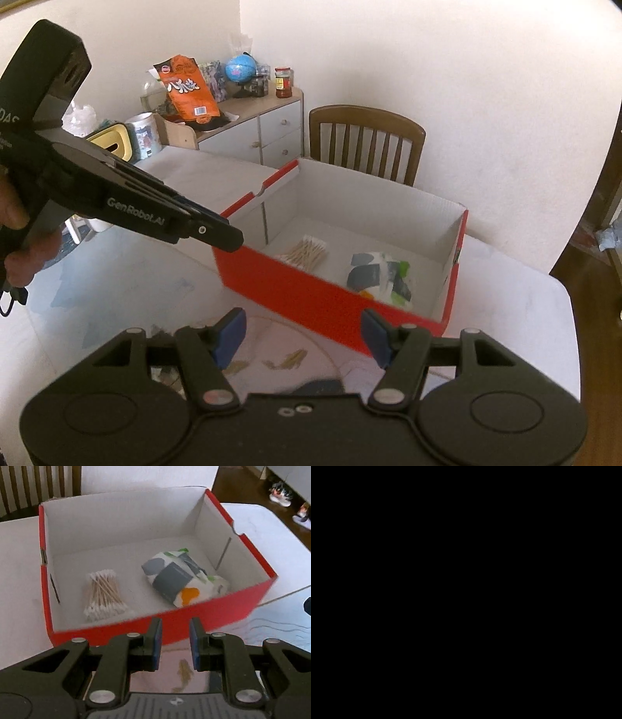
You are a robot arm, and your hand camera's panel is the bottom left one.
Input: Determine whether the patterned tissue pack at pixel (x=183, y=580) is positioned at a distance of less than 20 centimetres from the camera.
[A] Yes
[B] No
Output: [B]
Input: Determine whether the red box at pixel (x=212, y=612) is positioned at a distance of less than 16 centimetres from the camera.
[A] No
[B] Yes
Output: [A]
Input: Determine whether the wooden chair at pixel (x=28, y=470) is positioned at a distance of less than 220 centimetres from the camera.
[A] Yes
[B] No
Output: [A]
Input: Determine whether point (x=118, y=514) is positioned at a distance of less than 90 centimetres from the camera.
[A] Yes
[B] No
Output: [A]
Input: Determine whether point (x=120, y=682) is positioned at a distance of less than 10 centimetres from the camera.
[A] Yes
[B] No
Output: [A]
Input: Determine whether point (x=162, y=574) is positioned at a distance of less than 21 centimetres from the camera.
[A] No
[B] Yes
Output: [A]
